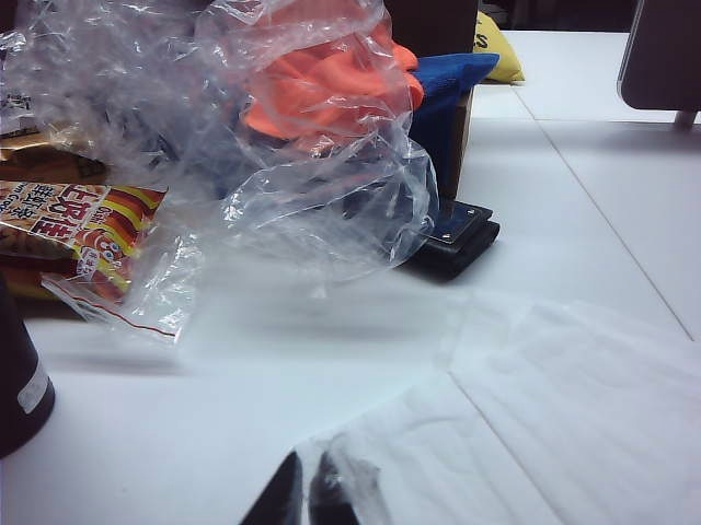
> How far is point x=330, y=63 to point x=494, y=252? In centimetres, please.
Close to 19.9 cm.
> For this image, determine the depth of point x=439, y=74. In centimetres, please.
43.6 cm or so.
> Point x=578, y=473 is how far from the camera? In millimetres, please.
Roughly 242 mm.
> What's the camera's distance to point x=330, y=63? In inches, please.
13.0 in from the camera.
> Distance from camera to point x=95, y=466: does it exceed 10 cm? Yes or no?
yes
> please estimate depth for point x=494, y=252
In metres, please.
0.413 m, roughly.
